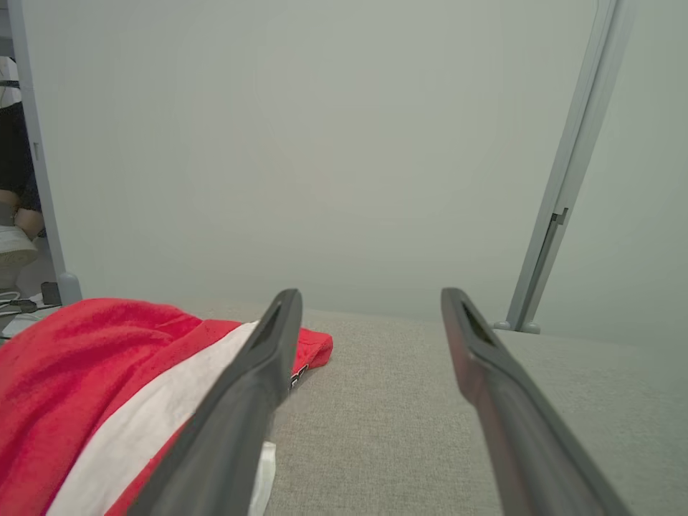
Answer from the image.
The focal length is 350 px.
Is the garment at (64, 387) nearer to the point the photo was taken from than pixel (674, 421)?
yes
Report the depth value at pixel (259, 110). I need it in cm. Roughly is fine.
64 cm
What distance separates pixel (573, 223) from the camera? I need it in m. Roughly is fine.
0.66 m
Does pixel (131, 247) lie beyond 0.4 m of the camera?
yes
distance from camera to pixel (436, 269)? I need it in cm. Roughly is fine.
71 cm
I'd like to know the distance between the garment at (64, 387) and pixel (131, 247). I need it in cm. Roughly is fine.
62 cm
